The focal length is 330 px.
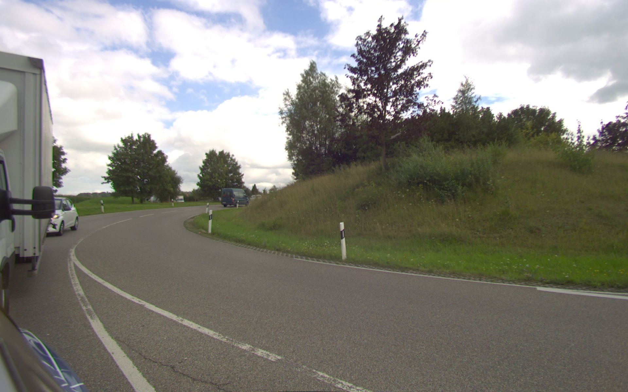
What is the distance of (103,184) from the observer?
48189 mm

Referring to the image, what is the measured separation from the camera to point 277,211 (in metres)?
20.0

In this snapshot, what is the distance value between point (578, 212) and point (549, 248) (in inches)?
110

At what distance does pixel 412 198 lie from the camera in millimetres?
14286

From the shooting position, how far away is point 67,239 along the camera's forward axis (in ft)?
39.5

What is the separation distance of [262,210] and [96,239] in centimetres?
1098

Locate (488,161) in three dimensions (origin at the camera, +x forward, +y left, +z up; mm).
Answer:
(14617, -8018, 1443)

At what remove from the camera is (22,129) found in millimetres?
4761

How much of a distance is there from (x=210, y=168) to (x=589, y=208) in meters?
62.9

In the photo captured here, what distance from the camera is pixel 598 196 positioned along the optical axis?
1222 centimetres

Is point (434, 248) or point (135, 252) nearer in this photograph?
point (135, 252)

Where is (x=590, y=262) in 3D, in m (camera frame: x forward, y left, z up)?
(8.62, -7.45, -1.73)

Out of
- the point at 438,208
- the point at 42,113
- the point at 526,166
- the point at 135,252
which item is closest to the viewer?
the point at 42,113

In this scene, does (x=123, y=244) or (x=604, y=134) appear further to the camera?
(x=604, y=134)

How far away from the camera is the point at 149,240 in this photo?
493 inches

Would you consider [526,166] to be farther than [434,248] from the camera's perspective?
Yes

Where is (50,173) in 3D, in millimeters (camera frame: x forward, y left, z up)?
(4920, 3907, 307)

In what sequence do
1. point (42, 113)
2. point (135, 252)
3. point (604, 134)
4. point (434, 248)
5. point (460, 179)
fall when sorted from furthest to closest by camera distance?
1. point (604, 134)
2. point (460, 179)
3. point (434, 248)
4. point (135, 252)
5. point (42, 113)

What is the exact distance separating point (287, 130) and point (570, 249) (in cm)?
2153

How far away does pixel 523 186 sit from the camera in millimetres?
13464

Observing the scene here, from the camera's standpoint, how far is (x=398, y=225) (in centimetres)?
1298

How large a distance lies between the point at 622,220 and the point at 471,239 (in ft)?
16.1

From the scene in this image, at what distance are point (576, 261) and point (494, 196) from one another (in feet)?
15.4
